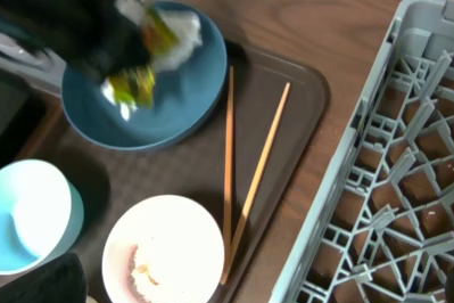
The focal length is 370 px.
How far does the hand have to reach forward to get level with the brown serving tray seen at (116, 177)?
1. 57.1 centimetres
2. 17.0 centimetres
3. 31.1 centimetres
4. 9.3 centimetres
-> 3.
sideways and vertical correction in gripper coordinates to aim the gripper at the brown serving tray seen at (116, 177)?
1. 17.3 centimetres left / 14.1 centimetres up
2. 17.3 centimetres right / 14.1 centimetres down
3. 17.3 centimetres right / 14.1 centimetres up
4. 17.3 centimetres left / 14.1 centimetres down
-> 4.
